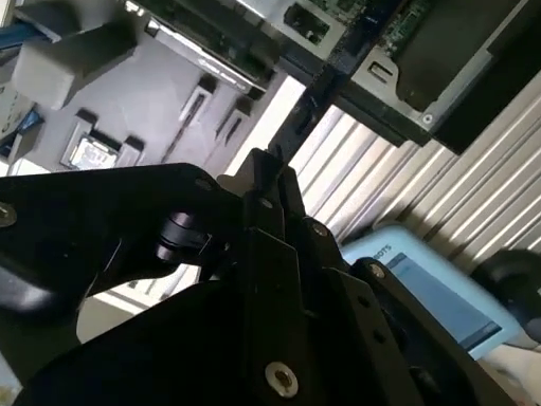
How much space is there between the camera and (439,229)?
1.430ft

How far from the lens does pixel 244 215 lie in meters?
0.108

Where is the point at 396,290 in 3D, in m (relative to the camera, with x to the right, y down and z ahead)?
(0.032, 0.022, 0.110)

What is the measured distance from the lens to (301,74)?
21.8cm

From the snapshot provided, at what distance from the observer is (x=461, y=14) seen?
0.274 metres

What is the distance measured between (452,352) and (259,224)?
52 millimetres

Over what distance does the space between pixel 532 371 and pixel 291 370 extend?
1033mm

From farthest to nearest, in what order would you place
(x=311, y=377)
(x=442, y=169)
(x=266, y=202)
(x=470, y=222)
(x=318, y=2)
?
(x=470, y=222) → (x=442, y=169) → (x=318, y=2) → (x=266, y=202) → (x=311, y=377)

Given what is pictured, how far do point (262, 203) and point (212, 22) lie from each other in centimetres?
24.7

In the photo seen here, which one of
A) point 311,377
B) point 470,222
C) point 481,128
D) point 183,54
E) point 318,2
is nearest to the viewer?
point 311,377

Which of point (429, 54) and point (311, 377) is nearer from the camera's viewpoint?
point (311, 377)

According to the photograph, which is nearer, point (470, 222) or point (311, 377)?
point (311, 377)

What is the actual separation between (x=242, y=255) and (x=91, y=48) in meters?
0.242

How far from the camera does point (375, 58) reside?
18.4 cm

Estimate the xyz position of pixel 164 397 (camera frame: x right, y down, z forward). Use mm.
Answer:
(-16, 29, 62)

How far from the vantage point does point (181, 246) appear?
4.12 inches

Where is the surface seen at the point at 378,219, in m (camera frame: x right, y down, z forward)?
(0.109, 0.016, 0.428)

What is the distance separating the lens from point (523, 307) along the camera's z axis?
0.429 m

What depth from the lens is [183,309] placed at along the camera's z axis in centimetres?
7.8

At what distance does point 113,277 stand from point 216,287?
2.5 centimetres

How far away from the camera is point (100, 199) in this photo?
88 mm

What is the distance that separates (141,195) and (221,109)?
0.274m

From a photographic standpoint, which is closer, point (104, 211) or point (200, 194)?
point (104, 211)
